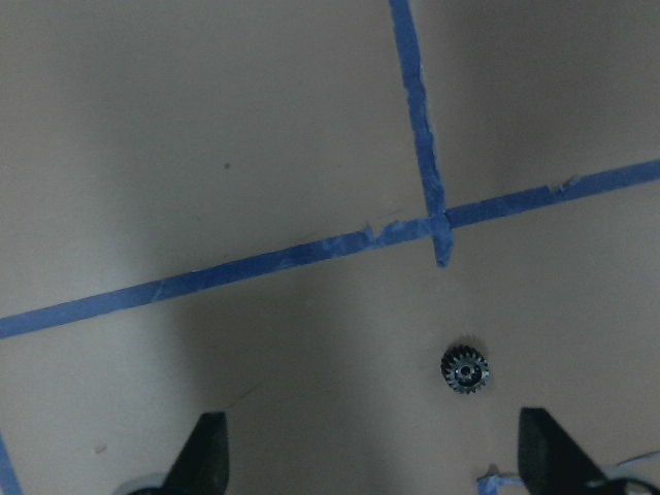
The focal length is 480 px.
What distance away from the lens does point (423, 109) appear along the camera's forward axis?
0.225 meters

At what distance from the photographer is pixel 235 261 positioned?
0.233 meters

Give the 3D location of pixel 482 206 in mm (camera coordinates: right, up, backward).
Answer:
(73, 21, -233)

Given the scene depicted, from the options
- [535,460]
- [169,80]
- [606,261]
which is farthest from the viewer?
[606,261]

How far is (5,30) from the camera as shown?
0.699 ft

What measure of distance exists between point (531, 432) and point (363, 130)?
0.146 meters

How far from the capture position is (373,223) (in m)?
0.232

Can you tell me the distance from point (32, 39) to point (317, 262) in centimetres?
16.4

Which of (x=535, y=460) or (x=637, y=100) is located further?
(x=637, y=100)

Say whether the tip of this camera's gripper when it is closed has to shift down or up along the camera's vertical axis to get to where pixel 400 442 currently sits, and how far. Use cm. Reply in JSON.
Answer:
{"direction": "down", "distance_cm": 4.4}

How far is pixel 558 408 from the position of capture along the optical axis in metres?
0.252

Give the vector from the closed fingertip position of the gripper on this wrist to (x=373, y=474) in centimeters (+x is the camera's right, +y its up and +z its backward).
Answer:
(0.9, -6.2, -9.4)

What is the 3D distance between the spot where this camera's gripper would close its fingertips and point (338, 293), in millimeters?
85

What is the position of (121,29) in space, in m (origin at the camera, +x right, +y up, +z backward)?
(-0.095, 0.099, -0.215)

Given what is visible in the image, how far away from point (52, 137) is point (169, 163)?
5.5 centimetres

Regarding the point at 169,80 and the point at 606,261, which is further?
the point at 606,261

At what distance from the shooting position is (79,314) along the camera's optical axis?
0.234 meters

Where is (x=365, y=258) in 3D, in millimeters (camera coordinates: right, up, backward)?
(16, -4, -235)

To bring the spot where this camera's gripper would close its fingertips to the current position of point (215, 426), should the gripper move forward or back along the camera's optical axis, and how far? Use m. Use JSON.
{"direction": "back", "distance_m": 0.025}

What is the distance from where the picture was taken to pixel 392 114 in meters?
0.224

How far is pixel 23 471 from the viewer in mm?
247

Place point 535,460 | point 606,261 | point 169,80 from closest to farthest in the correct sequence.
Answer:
point 535,460 → point 169,80 → point 606,261

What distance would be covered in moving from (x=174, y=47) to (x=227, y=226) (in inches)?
3.31

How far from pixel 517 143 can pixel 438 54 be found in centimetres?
5.6

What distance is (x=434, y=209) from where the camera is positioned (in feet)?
0.761

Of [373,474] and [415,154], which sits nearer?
[415,154]

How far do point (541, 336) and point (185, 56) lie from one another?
22.0 centimetres
